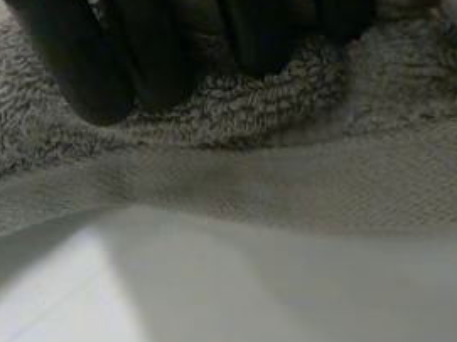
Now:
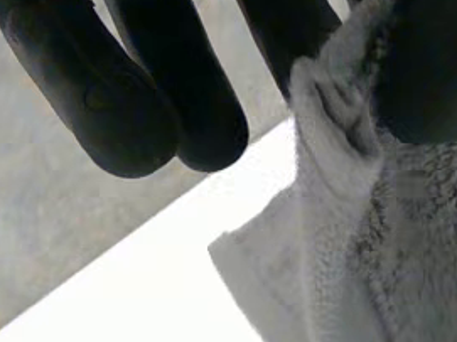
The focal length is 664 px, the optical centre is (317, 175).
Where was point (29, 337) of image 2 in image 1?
out of view
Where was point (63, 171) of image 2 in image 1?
out of view
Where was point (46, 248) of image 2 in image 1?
out of view
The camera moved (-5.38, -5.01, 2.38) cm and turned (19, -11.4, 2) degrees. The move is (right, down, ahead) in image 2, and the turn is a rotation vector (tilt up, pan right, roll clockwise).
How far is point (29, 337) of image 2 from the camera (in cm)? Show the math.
In image 1: out of view, so can't triangulate
Depth ≈ 54.2 cm
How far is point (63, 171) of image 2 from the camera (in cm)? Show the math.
In image 1: out of view, so can't triangulate
Depth ≈ 60.5 cm
